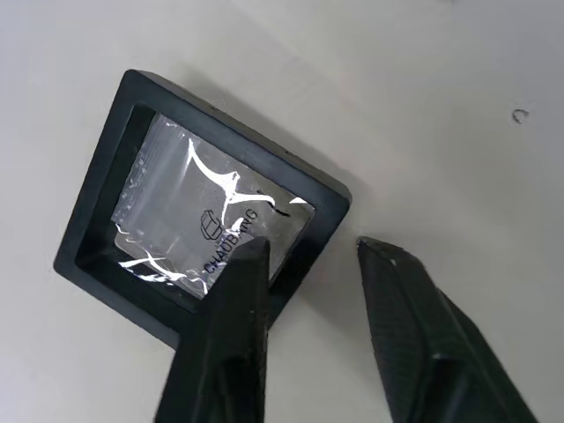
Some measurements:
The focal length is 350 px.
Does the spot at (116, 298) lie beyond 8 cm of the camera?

Yes

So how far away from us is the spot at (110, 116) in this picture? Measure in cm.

8.8 cm

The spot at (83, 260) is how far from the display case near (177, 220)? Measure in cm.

3.2 cm

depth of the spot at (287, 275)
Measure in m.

0.089 m

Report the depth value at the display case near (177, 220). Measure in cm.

10.2 cm

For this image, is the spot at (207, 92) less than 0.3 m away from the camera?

Yes

